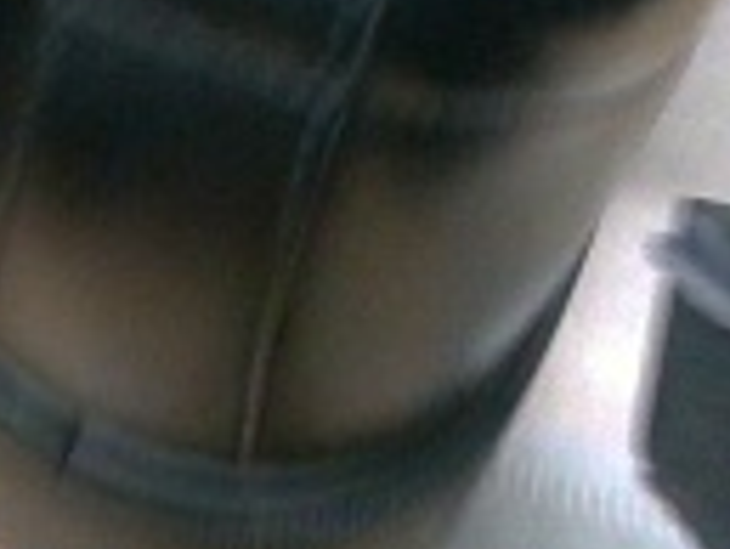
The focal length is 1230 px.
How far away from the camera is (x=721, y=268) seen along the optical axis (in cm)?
9.5

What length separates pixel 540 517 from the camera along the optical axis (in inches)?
6.86

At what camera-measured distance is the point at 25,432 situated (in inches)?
5.06

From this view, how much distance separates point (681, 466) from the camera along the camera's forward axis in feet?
0.326

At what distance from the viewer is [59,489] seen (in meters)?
0.131

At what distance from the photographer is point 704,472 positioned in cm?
9.7

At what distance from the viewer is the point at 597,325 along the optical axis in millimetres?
193

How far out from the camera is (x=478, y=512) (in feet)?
0.572
